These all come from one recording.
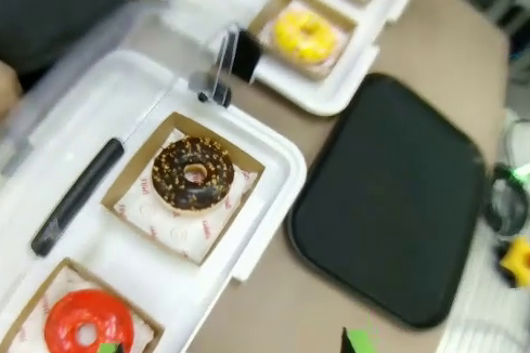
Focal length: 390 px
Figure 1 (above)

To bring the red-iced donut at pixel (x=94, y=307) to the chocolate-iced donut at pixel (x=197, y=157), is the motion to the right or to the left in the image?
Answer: right
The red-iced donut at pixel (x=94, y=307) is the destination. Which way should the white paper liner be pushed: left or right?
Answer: left
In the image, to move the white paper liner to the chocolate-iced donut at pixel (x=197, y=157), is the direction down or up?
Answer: up
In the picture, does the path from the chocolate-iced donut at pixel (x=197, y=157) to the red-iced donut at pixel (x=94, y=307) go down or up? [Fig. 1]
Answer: down
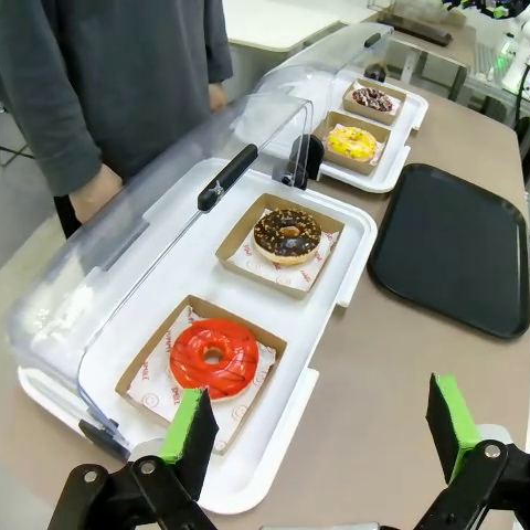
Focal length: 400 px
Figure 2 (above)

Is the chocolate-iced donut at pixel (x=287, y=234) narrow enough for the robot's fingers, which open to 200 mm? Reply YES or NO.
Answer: YES
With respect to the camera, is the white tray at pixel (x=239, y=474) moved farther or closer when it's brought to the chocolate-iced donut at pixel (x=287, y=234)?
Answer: farther
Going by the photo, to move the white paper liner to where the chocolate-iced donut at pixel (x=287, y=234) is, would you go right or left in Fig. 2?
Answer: right
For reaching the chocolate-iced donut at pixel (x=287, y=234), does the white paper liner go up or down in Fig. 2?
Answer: up
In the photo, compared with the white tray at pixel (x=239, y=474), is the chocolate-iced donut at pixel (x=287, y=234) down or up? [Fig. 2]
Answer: up
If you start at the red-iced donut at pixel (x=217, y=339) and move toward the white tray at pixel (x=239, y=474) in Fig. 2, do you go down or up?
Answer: down
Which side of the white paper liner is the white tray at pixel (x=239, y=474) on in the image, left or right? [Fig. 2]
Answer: right
